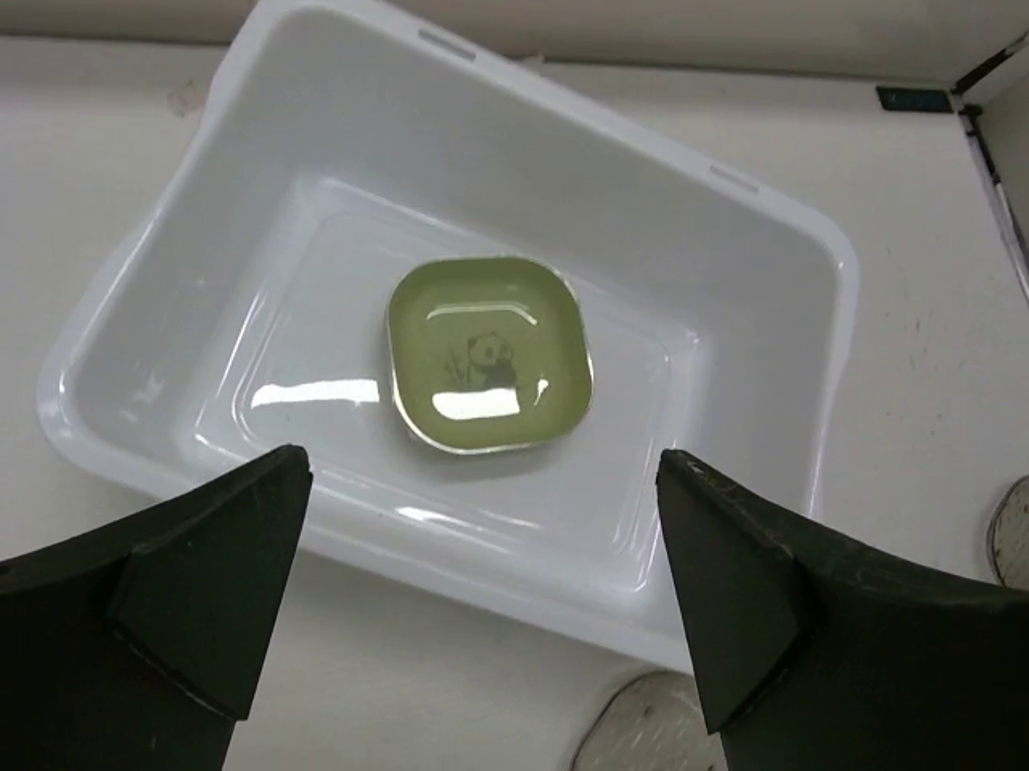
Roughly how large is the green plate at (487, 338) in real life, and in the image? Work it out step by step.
Physical size ≈ 14.2 cm
Edge pixels: (392, 362), (586, 345)
Apparent size = √((586 − 392)² + (362 − 345)²) = 195 px
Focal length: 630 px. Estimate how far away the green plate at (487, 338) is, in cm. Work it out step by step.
Depth = focal length × physical size / apparent size = 630 × 14.2 / 195 = 45.9 cm
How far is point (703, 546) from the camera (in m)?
0.113
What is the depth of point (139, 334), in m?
0.338
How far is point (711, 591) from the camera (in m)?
0.109
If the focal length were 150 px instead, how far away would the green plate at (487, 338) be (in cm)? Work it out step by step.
Depth = focal length × physical size / apparent size = 150 × 14.2 / 195 = 10.9 cm
